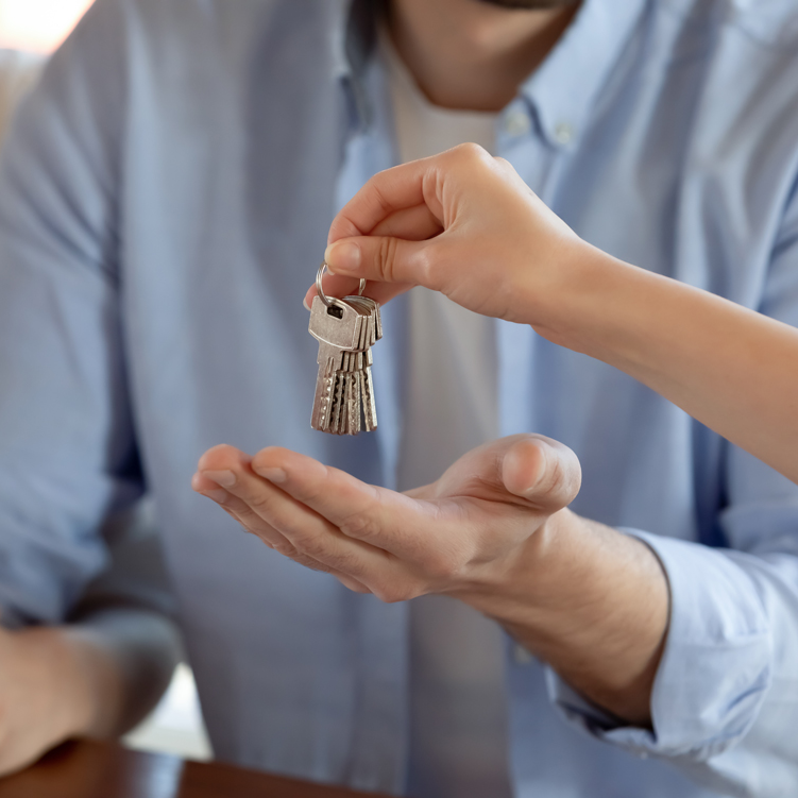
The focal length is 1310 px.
the shirt cuff located at column 694, row 661 width, estimated	9.7 cm
the bunch of key located at column 344, row 363 estimated length	5.5 cm
camera-to-shirt cuff located at column 694, row 661 distance	57.2 cm
